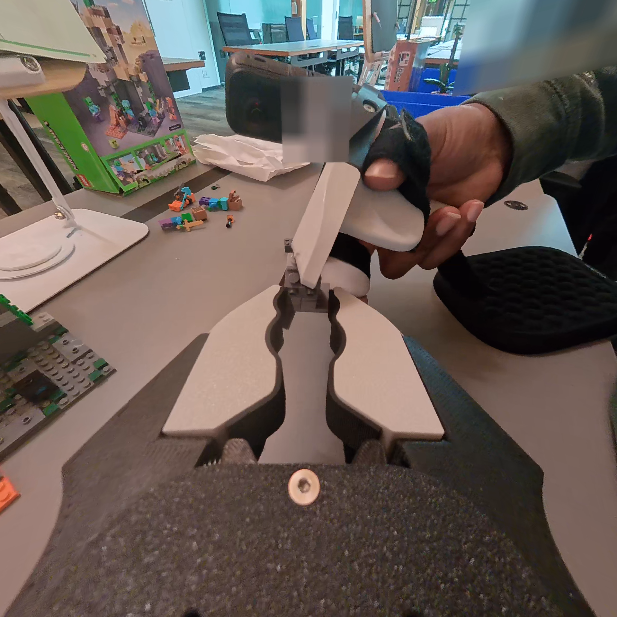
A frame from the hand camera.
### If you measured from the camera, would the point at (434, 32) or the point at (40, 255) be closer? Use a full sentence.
In the depth comparison of the point at (434, 32) and the point at (40, 255), the closer one is the point at (40, 255).

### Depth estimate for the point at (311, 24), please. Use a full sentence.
The z-distance from the camera to the point at (311, 24) is 426.9 centimeters.

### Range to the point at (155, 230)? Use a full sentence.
From the look of it, the point at (155, 230) is 36.6 centimeters from the camera.

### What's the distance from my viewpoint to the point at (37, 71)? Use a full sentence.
Seen from the camera, the point at (37, 71) lies at a depth of 24.3 centimeters.

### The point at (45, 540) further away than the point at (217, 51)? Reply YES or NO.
NO.

